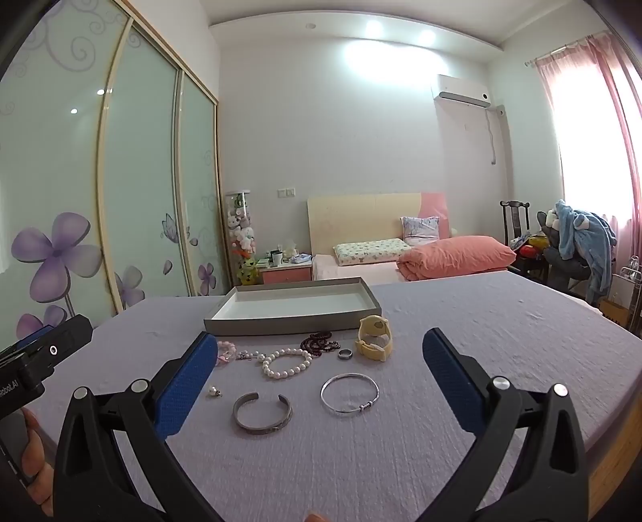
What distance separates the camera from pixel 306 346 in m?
0.370

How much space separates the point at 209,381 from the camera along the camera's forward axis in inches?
11.24

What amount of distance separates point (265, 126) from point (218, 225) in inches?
44.33

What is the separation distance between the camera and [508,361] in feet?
0.813

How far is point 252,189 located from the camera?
2.354 metres

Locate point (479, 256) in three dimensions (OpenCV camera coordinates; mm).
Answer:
(934, -25, 1247)

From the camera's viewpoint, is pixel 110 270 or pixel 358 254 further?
pixel 358 254

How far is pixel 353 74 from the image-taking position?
7.052 feet

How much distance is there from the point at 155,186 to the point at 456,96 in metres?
3.101

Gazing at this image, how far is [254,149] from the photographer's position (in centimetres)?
227.5

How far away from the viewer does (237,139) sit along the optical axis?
2242 mm

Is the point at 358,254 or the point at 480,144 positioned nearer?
the point at 358,254

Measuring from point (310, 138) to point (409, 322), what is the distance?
2.313m

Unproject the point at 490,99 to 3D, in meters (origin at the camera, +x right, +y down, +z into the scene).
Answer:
(2.312, -2.188, 2.219)

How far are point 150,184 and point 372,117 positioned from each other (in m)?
2.177

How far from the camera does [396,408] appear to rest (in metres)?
0.225

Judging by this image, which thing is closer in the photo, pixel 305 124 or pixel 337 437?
pixel 337 437

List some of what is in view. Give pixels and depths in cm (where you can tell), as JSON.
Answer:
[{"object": "single pearl earring", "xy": [214, 390], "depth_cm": 25.9}, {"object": "shallow grey tray", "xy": [225, 321], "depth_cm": 41.0}, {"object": "dull grey open cuff", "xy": [263, 414], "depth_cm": 23.1}, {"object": "small grey ring", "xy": [345, 353]}]
